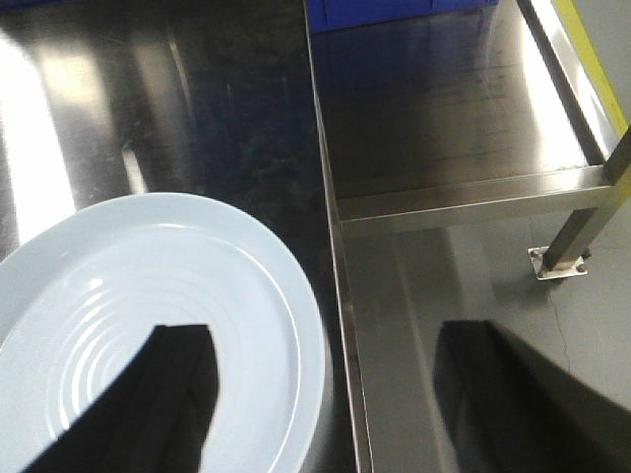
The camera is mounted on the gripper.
[request] What's the depth of the surface at <71, 446> in this frame? Report lengths in centimetres.
[reply] About 8.0 centimeters.
[request] camera to the surface at <309, 456> distance pls
Report lengths in centimetres.
[reply] Close to 22.1 centimeters.
[request] What's the camera's distance to the surface at <331, 123>? Report lengths in centimetres.
[reply] I'd say 85.9 centimeters.
[request] For this image, is the camera closer to the surface at <74, 262> or not, when compared with the surface at <137, 401>?
[reply] nope
[request] Could you tell me how far apart the surface at <71, 446> and the surface at <74, 262> really are? Report lengths in centimetres.
[reply] Approximately 21.0 centimeters.
